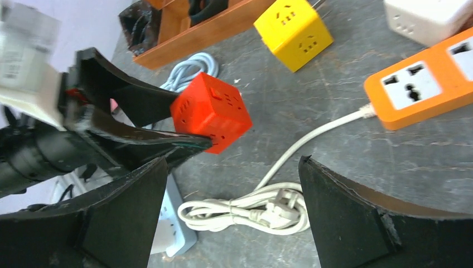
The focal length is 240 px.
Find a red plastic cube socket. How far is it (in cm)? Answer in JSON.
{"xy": [209, 113], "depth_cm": 22.6}
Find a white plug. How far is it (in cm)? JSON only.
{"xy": [428, 20], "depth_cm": 18.8}
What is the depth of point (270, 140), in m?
0.311
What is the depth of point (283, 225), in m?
0.247
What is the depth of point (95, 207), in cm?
7.5
